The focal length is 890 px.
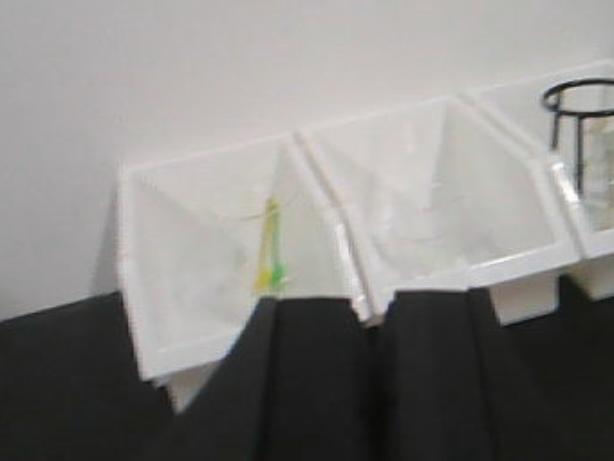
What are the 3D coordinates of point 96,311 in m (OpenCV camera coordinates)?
(-0.181, 0.069, 0.801)

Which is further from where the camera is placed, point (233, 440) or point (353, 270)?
point (353, 270)

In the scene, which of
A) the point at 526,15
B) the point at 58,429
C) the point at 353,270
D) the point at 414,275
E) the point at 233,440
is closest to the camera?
the point at 233,440

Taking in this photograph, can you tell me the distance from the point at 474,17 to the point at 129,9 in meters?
0.30

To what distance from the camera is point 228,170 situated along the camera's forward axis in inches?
30.87

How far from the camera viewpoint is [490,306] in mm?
110

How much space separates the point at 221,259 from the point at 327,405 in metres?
0.69

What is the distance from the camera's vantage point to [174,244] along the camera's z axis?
780 mm

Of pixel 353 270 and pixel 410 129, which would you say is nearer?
pixel 353 270

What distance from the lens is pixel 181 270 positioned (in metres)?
0.78

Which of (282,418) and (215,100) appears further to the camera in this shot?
(215,100)

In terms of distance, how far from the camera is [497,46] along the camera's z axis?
802mm

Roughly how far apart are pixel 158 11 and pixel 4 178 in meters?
0.19

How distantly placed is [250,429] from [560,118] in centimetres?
66.4

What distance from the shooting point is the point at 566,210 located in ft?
2.11

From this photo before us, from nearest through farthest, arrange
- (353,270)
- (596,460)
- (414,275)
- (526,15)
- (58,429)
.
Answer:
(596,460), (353,270), (58,429), (414,275), (526,15)

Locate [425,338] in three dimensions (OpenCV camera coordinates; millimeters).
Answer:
(13, 12, 102)

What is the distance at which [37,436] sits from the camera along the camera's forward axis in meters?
0.66

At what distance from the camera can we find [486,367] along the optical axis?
0.10 metres

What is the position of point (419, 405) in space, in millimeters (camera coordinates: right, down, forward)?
(11, 18, 92)

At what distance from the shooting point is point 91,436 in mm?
650

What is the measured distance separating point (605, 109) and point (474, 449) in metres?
0.70

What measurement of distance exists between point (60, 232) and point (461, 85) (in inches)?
14.94
